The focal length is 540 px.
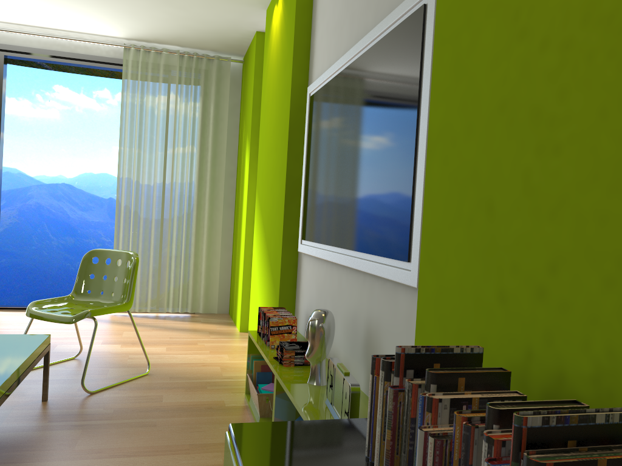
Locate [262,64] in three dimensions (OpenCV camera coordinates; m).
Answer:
(-0.43, -1.47, 4.70)

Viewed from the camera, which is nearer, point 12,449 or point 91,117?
point 12,449

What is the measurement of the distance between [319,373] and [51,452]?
1.17 meters

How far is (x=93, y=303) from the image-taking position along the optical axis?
11.2 ft

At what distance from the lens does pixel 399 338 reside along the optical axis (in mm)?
1773

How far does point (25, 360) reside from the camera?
2329 mm

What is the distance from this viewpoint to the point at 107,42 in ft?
17.1

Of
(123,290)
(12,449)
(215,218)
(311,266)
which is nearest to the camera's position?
(12,449)

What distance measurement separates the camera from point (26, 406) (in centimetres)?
272

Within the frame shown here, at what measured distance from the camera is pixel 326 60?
9.23ft

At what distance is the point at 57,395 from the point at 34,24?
3550mm

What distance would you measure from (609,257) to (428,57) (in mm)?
967

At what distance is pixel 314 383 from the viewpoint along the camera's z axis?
6.95 ft

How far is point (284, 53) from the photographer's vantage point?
3395 mm

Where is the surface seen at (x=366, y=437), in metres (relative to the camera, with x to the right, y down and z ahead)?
(0.11, 0.39, 1.02)

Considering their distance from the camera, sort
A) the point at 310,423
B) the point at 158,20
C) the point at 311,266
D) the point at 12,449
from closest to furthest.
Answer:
the point at 310,423, the point at 12,449, the point at 311,266, the point at 158,20

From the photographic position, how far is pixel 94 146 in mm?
10977

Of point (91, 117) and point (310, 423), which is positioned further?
point (91, 117)

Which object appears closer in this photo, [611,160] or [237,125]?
[611,160]

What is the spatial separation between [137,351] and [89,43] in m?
3.07

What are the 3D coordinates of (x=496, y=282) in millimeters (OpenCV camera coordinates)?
(377, 101, 1095)

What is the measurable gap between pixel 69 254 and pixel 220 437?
957 centimetres

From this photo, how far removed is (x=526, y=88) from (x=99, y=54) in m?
5.04
